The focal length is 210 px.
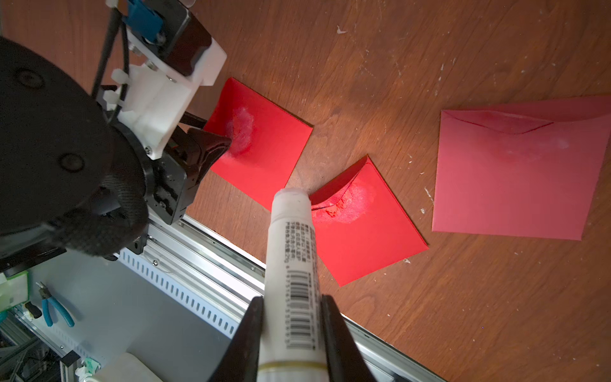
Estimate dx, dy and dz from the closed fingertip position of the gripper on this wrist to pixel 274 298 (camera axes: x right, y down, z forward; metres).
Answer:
(-0.008, -0.013, -0.017)

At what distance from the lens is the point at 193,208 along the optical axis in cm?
31.0

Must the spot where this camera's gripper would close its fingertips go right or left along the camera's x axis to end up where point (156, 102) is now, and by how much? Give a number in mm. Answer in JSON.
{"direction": "left", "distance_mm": 97}

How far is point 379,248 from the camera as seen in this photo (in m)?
0.237

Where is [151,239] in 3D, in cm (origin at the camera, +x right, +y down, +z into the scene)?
(-23.7, 8.0, 35.5)

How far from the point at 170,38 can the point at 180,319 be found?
15.97 inches

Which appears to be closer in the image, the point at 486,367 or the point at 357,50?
the point at 357,50

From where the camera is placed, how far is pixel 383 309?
0.842 feet

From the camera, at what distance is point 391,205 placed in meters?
0.221

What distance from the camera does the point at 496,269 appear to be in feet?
0.681

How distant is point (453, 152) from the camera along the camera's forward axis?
19.3 cm

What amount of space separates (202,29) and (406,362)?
38.2 cm

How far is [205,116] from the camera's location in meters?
0.263

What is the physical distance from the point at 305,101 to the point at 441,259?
0.209 metres

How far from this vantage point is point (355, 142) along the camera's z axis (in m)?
0.219

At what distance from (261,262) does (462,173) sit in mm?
249

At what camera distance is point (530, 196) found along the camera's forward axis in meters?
0.185

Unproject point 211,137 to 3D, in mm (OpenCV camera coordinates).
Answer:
(-85, -48, 220)

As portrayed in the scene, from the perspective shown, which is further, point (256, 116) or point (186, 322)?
point (186, 322)

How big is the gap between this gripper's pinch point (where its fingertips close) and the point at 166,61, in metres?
0.155

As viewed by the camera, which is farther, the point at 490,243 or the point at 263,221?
the point at 263,221

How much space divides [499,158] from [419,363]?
241 millimetres

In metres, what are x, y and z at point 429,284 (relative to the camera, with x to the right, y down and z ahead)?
(0.146, 0.098, 0.232)

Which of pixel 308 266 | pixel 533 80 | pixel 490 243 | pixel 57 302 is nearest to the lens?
pixel 308 266

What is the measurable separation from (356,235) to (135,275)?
39.6 cm

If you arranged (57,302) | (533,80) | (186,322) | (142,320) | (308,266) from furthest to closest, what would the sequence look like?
1. (57,302)
2. (142,320)
3. (186,322)
4. (533,80)
5. (308,266)

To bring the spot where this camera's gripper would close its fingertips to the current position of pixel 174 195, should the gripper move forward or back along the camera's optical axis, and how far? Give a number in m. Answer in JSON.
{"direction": "forward", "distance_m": 0.092}
